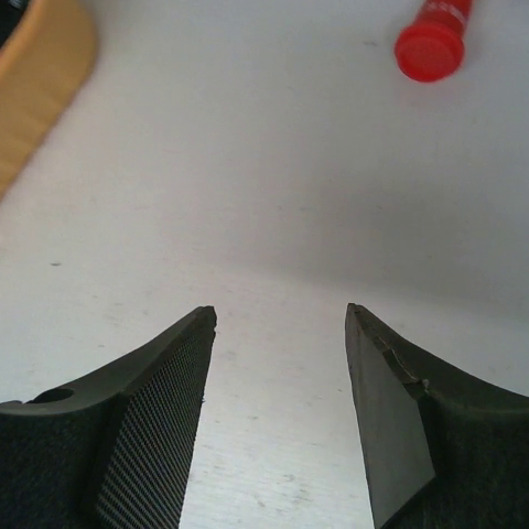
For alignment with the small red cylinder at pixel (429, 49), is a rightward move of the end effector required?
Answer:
yes
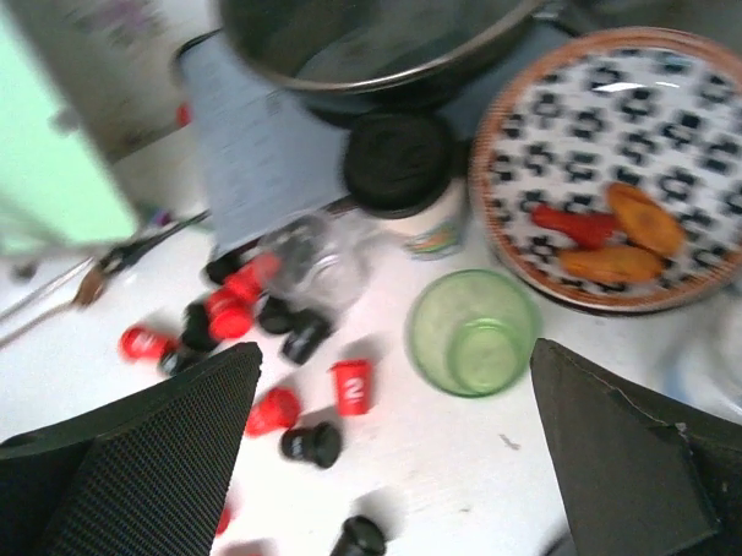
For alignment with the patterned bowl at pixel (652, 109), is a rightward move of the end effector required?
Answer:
yes
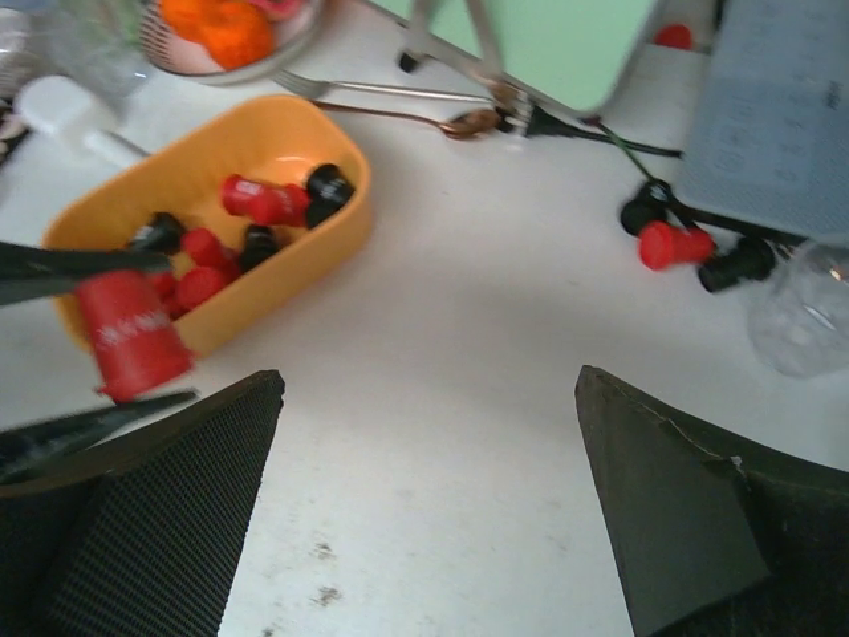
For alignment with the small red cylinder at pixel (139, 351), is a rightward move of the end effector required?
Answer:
no
